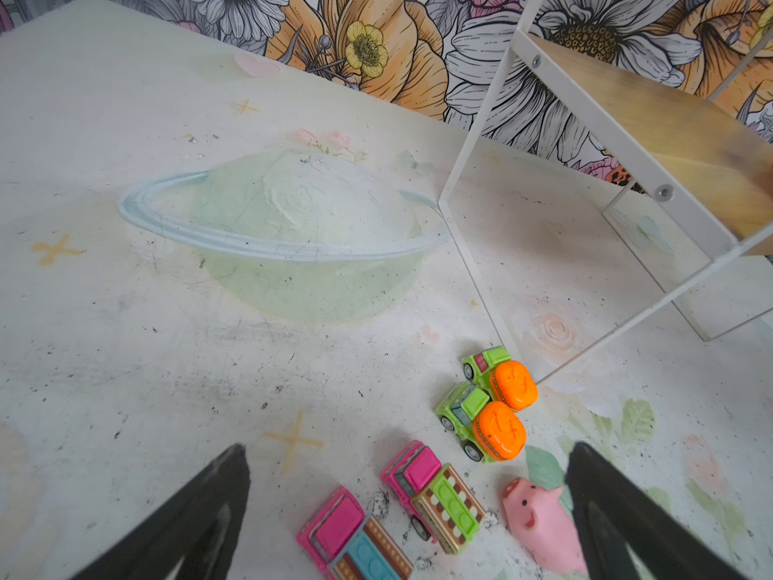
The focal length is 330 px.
**Question:** Is the fingertip distance to the pink-and-teal car near (352, 550) shorter than 18 centimeters?
A. Yes
B. No
**Answer:** A. Yes

